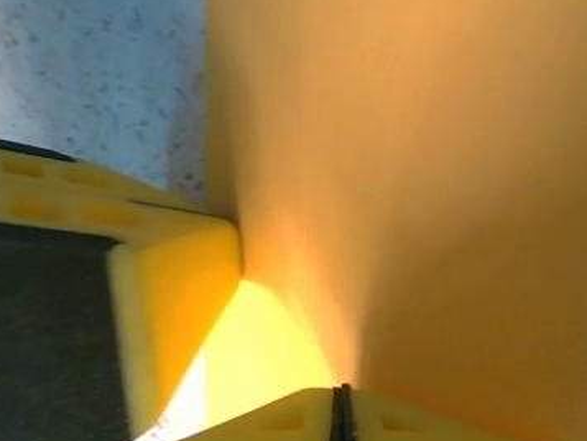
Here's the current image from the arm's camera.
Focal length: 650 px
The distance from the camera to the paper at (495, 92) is 3.3 inches.
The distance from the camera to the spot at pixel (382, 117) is 3.8 inches.
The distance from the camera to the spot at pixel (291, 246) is 4.7 inches.
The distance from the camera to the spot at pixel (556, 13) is 3.0 inches.
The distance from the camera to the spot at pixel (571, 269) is 3.3 inches.
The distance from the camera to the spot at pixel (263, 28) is 4.3 inches.
